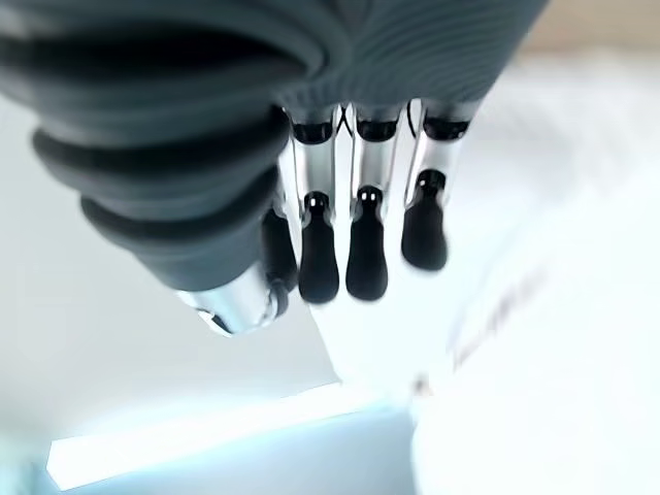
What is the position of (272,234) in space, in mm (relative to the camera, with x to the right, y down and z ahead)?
(-19, -13, 151)

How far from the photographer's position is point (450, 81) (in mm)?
84

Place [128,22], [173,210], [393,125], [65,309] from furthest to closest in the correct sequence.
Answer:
[65,309], [393,125], [173,210], [128,22]

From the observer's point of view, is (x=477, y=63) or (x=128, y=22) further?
(x=477, y=63)

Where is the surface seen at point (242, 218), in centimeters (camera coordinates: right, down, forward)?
(-1.8, -1.1, 8.0)

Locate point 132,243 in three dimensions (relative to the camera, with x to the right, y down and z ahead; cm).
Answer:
(-4.2, -0.4, 7.5)

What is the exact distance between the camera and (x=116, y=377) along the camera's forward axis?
106.7 cm

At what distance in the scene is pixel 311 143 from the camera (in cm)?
13.1

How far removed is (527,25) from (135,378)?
1.276 metres

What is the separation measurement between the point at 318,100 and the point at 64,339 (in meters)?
1.144

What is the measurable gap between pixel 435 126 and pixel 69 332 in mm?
1111

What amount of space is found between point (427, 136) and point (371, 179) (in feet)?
0.095

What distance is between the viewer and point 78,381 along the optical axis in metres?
1.053

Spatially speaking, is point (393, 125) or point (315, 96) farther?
point (393, 125)

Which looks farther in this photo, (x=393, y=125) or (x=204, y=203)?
(x=393, y=125)

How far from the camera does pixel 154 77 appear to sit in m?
0.048

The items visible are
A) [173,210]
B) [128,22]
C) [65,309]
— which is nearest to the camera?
[128,22]

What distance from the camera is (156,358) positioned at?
103.6 cm

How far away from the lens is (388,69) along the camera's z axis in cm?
7.4

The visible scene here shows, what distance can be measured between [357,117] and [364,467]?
4.301 ft

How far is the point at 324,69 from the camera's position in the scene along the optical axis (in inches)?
2.66

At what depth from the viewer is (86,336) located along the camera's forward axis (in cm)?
93.7
